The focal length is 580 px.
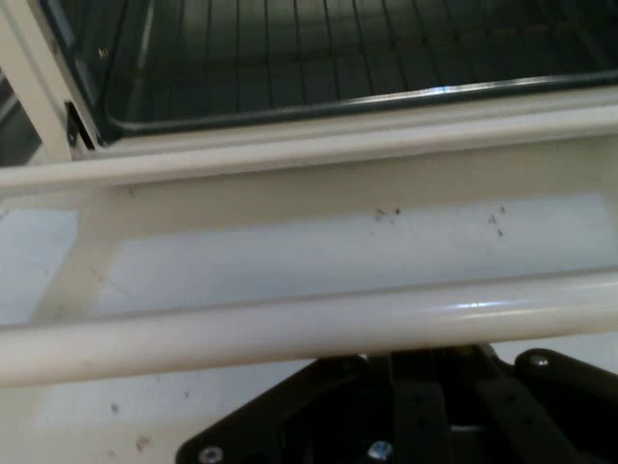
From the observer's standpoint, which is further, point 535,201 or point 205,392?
point 535,201

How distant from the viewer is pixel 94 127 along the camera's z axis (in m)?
0.394

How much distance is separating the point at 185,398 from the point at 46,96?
0.646 ft

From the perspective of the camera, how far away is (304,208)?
1.362 ft

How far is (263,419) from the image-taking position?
111mm

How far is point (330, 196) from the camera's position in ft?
1.375

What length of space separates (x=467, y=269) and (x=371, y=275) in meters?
0.060

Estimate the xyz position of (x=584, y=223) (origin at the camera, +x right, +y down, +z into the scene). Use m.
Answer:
(0.178, -0.005, 0.382)

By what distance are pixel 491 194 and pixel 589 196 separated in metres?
0.063

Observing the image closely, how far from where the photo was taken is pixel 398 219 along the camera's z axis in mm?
400

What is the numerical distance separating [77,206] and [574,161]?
0.360 metres

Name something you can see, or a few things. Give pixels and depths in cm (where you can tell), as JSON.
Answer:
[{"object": "dark oven racks", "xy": [338, 48]}, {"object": "handle bar", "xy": [289, 329]}, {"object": "door pane", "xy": [319, 251], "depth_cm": 39.0}]

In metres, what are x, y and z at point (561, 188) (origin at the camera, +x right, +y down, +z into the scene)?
(0.172, -0.029, 0.403)

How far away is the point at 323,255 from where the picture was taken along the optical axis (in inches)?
15.26

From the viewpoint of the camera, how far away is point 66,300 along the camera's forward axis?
0.379m

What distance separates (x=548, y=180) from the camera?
0.409m

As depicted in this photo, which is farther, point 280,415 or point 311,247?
point 311,247

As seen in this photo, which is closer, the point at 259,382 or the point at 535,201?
the point at 259,382
